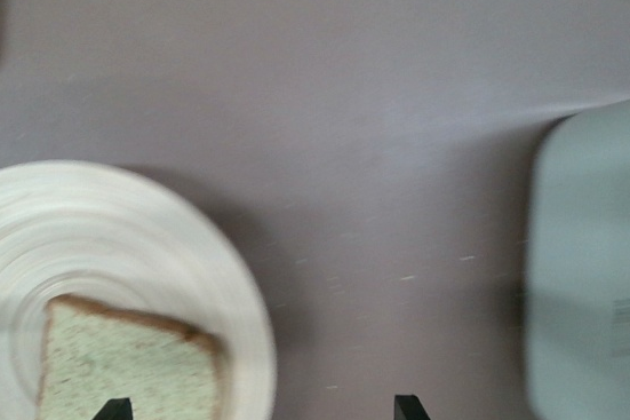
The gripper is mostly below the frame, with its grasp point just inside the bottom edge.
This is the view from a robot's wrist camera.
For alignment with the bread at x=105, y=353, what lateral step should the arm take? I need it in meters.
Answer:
Left: 0.131 m
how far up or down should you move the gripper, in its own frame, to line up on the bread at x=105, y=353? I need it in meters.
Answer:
Down: 0.044 m
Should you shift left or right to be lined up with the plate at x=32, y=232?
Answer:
Left
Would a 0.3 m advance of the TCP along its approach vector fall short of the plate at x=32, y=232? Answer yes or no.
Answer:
No
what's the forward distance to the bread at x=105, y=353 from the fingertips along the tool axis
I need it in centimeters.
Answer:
Approx. 16.9 cm
